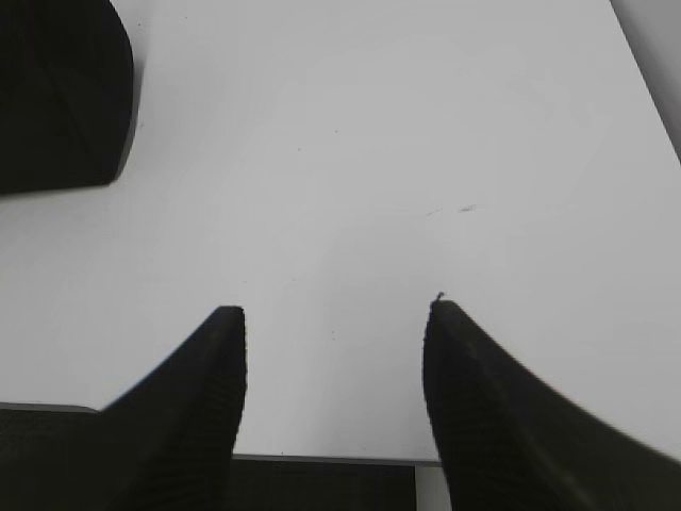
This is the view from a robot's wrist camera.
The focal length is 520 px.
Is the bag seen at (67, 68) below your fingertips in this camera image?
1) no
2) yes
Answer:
1)
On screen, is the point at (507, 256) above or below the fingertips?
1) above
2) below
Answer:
1)
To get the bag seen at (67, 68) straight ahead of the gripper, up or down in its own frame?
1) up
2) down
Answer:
1)
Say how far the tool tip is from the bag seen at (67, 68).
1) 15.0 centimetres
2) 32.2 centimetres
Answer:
2)
